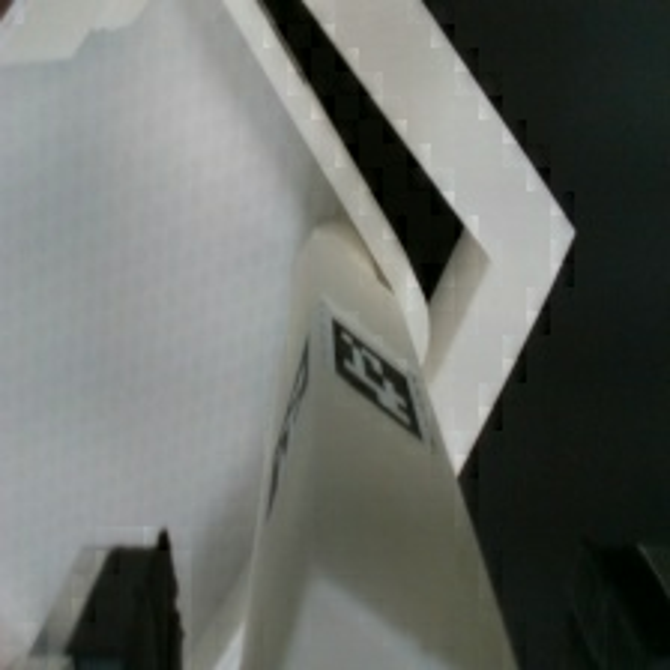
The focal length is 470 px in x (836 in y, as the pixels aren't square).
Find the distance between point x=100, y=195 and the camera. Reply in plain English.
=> Somewhere near 16.9 centimetres.
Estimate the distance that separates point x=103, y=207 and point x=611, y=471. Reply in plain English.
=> The distance is about 21.2 centimetres.
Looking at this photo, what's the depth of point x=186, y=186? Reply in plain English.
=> Its depth is about 17.1 centimetres.
